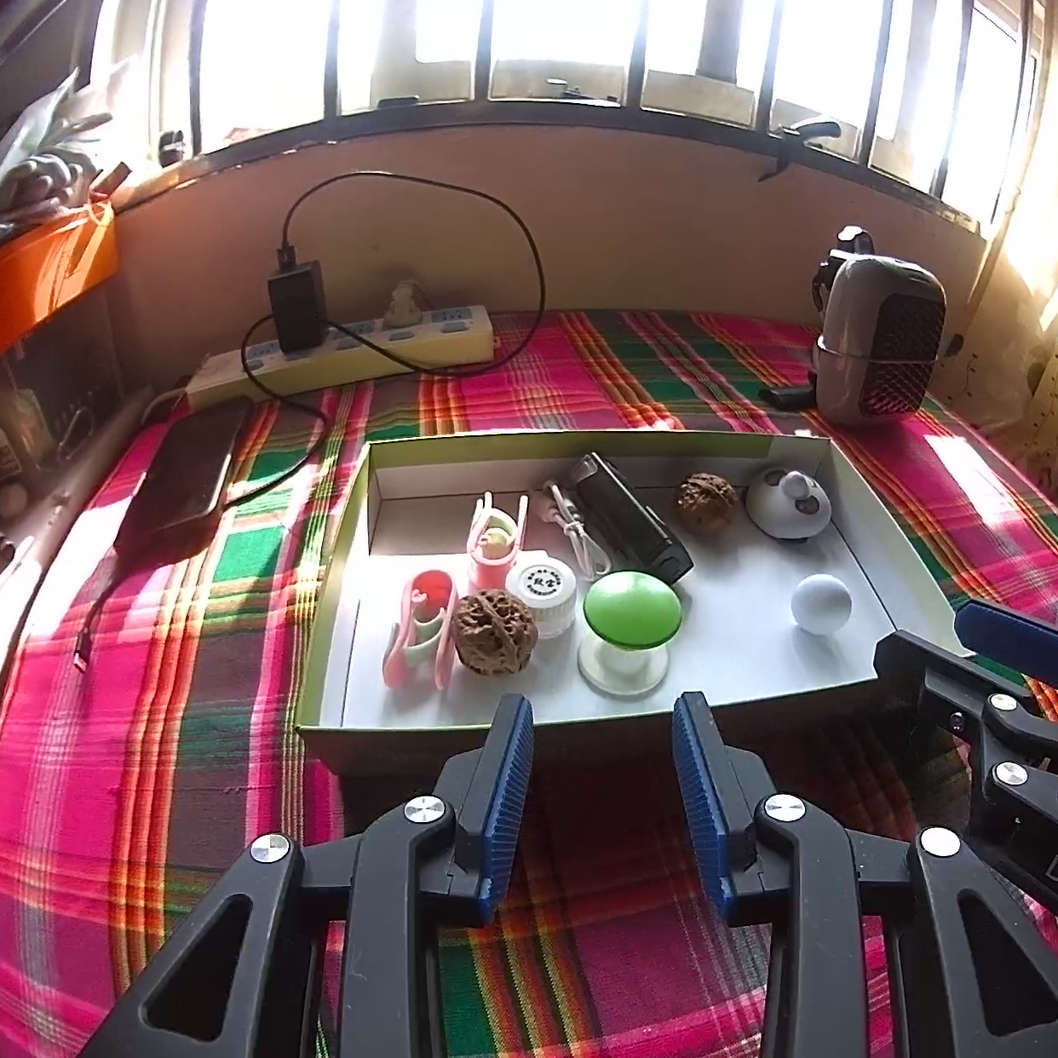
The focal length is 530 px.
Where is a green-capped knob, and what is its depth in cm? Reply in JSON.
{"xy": [631, 608], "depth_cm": 17.2}
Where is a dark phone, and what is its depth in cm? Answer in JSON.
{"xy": [176, 508], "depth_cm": 21.8}
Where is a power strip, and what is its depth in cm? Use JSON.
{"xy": [456, 336], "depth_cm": 35.3}
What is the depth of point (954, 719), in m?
0.105
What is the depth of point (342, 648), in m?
0.175
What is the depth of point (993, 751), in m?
0.085
